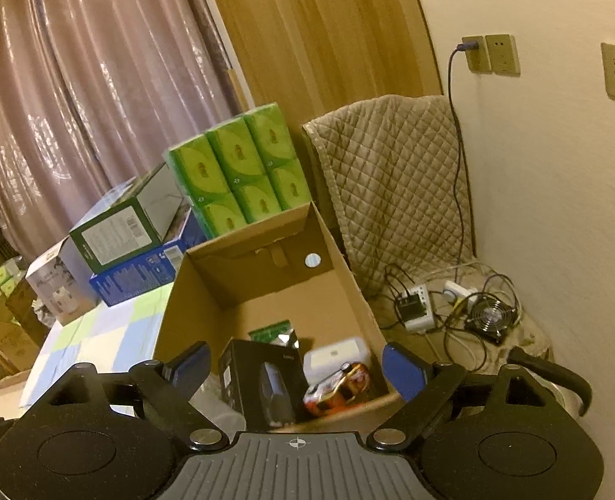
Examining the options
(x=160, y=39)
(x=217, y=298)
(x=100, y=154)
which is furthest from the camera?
(x=100, y=154)

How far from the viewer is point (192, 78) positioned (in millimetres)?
1282

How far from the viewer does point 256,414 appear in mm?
235

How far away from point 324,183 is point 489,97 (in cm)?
46.1

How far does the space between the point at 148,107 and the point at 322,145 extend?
3.788ft

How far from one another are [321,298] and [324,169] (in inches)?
14.22

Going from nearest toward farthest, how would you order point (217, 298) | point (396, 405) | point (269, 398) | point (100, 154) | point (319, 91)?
point (396, 405) < point (269, 398) < point (217, 298) < point (319, 91) < point (100, 154)

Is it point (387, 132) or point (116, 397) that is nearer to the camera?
point (116, 397)

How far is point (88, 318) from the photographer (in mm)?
647

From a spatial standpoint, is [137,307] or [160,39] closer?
[137,307]

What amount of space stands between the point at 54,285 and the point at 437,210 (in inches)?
41.22

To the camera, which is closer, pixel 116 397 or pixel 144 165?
pixel 116 397

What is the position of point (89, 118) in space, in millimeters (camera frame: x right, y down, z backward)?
(-1109, -706, -1225)

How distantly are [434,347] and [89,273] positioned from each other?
0.909 metres

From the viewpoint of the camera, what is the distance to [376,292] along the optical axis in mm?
864

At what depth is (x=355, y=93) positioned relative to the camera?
711mm

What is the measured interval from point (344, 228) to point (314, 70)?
0.403 m

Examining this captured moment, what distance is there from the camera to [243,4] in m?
0.554

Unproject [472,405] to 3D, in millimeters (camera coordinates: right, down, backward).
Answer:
(50, 45, -76)

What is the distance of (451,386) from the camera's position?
0.244 feet

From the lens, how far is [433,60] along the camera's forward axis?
691mm

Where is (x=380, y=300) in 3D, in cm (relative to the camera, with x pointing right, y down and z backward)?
(20.1, 13.9, -84.2)

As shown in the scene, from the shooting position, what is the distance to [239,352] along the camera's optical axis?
11.19 inches
